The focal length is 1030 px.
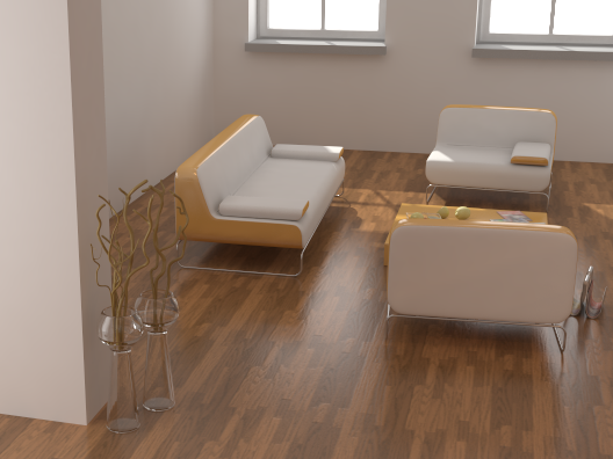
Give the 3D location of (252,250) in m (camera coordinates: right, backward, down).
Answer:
(-0.36, -6.93, 0.14)

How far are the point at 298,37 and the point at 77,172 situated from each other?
629 cm

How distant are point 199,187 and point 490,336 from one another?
78.4 inches

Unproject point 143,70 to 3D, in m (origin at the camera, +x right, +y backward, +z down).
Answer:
(-1.29, -8.09, -1.27)

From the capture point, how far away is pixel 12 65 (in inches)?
160

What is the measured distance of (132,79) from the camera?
7872 millimetres

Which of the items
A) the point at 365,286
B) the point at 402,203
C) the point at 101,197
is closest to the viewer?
the point at 101,197

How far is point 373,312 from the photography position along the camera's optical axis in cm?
590

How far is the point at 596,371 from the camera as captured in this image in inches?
205

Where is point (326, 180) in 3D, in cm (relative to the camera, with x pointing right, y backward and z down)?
(14, -744, -35)

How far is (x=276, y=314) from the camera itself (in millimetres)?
5822

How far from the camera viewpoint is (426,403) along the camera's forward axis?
15.8ft

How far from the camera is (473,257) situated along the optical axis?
529 centimetres

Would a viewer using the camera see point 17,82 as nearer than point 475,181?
Yes

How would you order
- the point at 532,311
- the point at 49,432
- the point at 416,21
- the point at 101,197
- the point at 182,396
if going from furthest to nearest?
the point at 416,21, the point at 532,311, the point at 182,396, the point at 49,432, the point at 101,197

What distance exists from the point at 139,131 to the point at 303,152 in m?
1.32

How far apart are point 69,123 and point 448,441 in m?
2.09

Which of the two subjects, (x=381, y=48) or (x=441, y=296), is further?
(x=381, y=48)

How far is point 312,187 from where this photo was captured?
7162 millimetres

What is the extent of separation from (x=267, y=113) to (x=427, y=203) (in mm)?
2501

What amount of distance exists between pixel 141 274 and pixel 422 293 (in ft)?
6.36

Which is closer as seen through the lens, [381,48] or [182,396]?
[182,396]

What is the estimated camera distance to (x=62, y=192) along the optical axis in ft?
13.7
